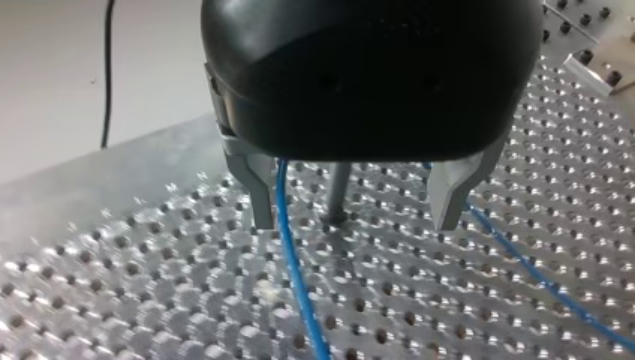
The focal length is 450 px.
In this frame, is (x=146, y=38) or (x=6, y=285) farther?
(x=146, y=38)

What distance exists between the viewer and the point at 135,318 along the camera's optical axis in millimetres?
240

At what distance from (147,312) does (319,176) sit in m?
0.132

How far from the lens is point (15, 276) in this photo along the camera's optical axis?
24.7cm

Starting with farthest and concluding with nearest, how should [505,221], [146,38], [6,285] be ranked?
[146,38], [505,221], [6,285]

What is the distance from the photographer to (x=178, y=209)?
279 millimetres

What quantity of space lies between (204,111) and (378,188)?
0.455 feet

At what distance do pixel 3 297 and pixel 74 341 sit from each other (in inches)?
1.87

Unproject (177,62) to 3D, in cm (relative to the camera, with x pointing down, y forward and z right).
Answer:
(-10.5, 36.4, -11.6)

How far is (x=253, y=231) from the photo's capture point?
0.904ft

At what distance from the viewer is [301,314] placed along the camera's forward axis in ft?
0.818

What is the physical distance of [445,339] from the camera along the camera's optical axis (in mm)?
248

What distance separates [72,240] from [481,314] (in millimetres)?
236

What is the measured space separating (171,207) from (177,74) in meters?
0.128

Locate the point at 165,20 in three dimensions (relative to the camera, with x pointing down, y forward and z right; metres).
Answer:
(-0.151, 0.397, -0.137)

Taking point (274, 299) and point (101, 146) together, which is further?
point (101, 146)

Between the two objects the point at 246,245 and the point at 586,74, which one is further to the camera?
the point at 586,74

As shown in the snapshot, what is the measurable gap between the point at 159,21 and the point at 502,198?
1.036ft

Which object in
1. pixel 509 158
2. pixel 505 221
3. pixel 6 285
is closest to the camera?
pixel 6 285

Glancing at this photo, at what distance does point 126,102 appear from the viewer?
0.336 m

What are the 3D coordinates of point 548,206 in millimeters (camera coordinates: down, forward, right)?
(8, 306, 152)

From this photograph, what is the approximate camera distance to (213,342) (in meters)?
0.237

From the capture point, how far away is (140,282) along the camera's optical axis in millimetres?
251
